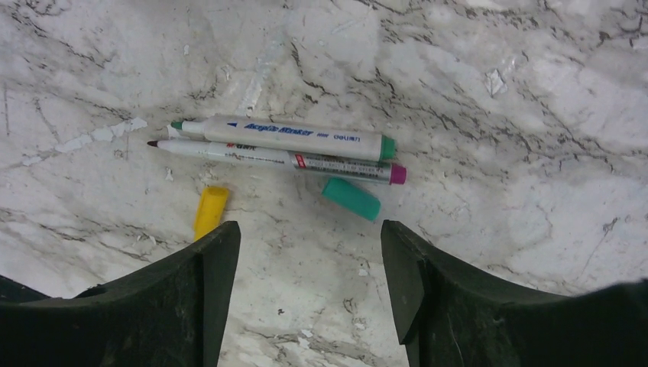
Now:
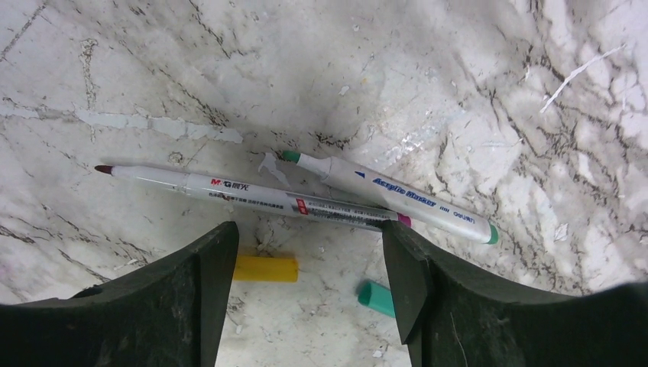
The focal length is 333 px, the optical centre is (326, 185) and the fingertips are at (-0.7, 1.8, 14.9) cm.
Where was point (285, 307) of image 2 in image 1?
[255, 246]
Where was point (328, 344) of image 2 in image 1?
[311, 271]
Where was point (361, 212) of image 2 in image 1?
[255, 155]
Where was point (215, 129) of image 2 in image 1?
[127, 123]
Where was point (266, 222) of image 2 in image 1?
[199, 179]
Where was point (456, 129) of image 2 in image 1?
[297, 32]
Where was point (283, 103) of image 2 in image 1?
[154, 82]
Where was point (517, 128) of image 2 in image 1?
out of view
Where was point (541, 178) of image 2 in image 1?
[423, 35]
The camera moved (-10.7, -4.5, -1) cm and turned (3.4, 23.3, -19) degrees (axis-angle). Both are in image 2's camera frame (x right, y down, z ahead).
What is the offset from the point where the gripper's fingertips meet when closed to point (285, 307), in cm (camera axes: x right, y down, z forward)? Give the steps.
In image 1: (255, 246)
Lens distortion: small
Corrected for the turn = (255, 246) rotated by (-3.4, -23.3, 19) degrees = (65, 223)
Parallax in x = 65 - 285 = -220 px
Pixels from centre = 65 - 326 = -261 px
Depth = (focal length * move right - pixels from centre * move ahead) / parallax = (333 * (-10.7) - (-261) * (-1)) / (-220) = (-3563.1 - 261) / (-220) = -3824.1 / (-220) = 17.4 cm
Right of the camera = (x - centre x) * depth / focal length = (285 - 326) * 17.4 / 333 = -2.1 cm
Down from the camera = (y - centre y) * depth / focal length = (307 - 185) * 17.4 / 333 = 6.4 cm
Offset = (right, down, depth) - fingertips = (-2.1, 6.4, 17.4) - (-0.7, 1.8, 14.9) = (-1.4, 4.6, 2.5) cm
Between the fingers? no
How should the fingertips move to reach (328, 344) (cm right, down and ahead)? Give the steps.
In image 1: (311, 271)
Lens distortion: small
Corrected for the turn = (311, 271) rotated by (-3.4, -23.3, 19) degrees = (128, 269)
Parallax in x = 128 - 328 = -200 px
Pixels from centre = 128 - 326 = -198 px
Depth = (focal length * move right - pixels from centre * move ahead) / parallax = (333 * (-10.7) - (-198) * (-1)) / (-200) = (-3563.1 - 198) / (-200) = -3761.1 / (-200) = 18.8 cm
Right of the camera = (x - centre x) * depth / focal length = (328 - 326) * 18.8 / 333 = 0.1 cm
Down from the camera = (y - centre y) * depth / focal length = (344 - 185) * 18.8 / 333 = 9.0 cm
Offset = (right, down, depth) - fingertips = (0.1, 9.0, 18.8) - (-0.7, 1.8, 14.9) = (0.8, 7.2, 3.9) cm
Between the fingers? no
